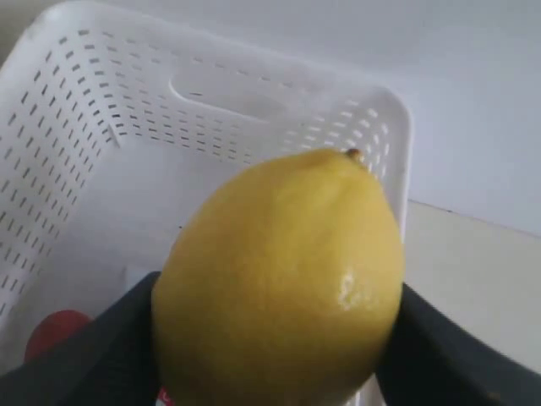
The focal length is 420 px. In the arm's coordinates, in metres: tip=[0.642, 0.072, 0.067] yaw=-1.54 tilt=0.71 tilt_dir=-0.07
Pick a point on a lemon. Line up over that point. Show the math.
Lemon: at (279, 280)
Going straight down, the gripper lands at: (274, 304)
Offset right in the image ≈ -0.005 m
Offset up in the image ≈ 0.001 m
Image right, in the arm's axes = (cos(yaw), sin(yaw)) = (cos(-1.54), sin(-1.54)) = (0.031, -1.000)
Image up, in the arm's axes = (-sin(yaw), cos(yaw)) = (1.000, 0.031)
Move = offset right × image right + offset up × image up = -0.005 × (0.031, -1.000) + 0.001 × (1.000, 0.031) = (0.001, 0.005) m
Target = tip + move = (0.642, 0.072) + (0.001, 0.005) = (0.643, 0.077) m
Distance to move = √(0.001² + 0.005²) = 0.005 m
Already lined up (within 0.02 m)? 0.005 < 0.02, so yes
